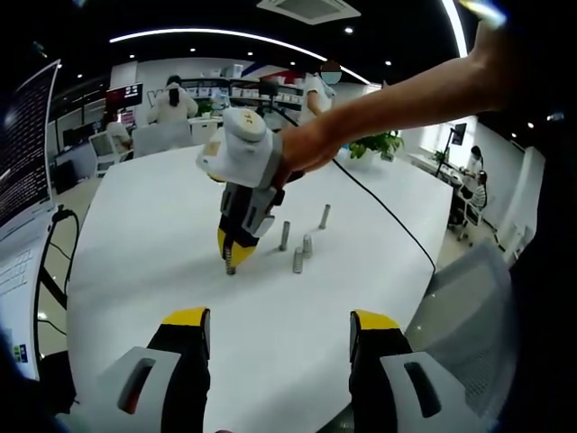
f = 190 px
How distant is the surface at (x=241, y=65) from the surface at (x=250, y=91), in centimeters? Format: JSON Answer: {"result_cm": 97.7}
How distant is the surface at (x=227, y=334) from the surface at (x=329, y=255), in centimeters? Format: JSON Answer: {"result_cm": 22.9}
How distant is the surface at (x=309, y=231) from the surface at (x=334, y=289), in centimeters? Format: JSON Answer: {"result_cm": 15.2}
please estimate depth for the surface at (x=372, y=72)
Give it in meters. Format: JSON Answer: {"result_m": 4.046}
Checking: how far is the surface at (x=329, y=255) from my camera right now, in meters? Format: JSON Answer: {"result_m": 0.352}
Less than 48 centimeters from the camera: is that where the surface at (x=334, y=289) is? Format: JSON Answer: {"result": true}
